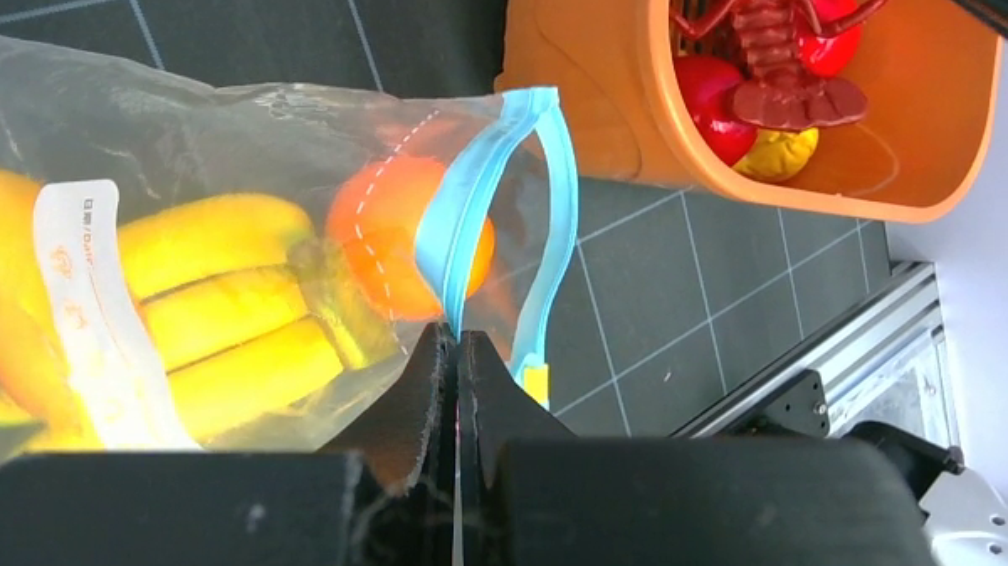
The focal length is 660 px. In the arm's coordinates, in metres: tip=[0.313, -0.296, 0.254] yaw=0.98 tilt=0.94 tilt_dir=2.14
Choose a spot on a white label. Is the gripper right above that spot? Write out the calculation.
White label: pixel (118, 377)
Spot straight below the gripper: (293, 288)
Gap right in the picture ≈ -0.067 m
Gap up in the picture ≈ -0.029 m
Picture right, in the arm's axes = (cos(yaw), sin(yaw)) = (cos(0.98), sin(0.98)) = (0.557, 0.830)
Picture up, in the arm's axes = (-sin(yaw), cos(yaw)) = (-0.830, 0.557)
Move = gap right · picture right + gap up · picture up = -0.067 · (0.557, 0.830) + (-0.029) · (-0.830, 0.557) = (-0.013, -0.072) m
Goal = tip + move = (0.313, -0.296) + (-0.013, -0.072) = (0.300, -0.368) m
Distance to move = √((-0.013)² + (-0.072)²) = 0.073 m
Lined up (within 0.02 m)? 0.073 ≥ 0.02, so no
